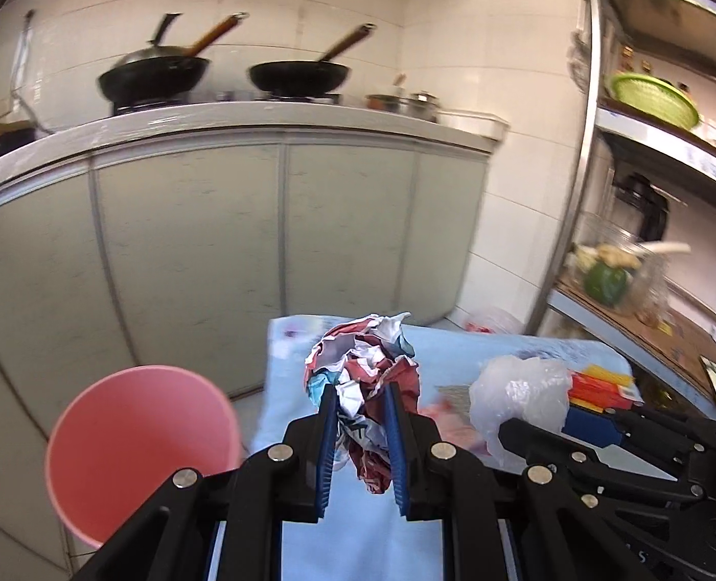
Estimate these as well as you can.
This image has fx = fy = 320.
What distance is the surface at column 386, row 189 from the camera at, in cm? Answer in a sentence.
The camera is separated from the surface at column 386, row 189 by 81.0 cm.
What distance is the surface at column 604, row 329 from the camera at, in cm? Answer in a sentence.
The camera is separated from the surface at column 604, row 329 by 47.3 cm.
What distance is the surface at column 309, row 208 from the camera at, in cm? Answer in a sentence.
The camera is separated from the surface at column 309, row 208 by 70.3 cm.
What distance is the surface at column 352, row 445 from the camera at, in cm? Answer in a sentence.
The camera is separated from the surface at column 352, row 445 by 11.7 cm.
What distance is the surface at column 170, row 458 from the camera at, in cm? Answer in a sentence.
The camera is separated from the surface at column 170, row 458 by 33.5 cm.
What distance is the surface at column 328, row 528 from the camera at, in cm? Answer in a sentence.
The camera is separated from the surface at column 328, row 528 by 18.7 cm.
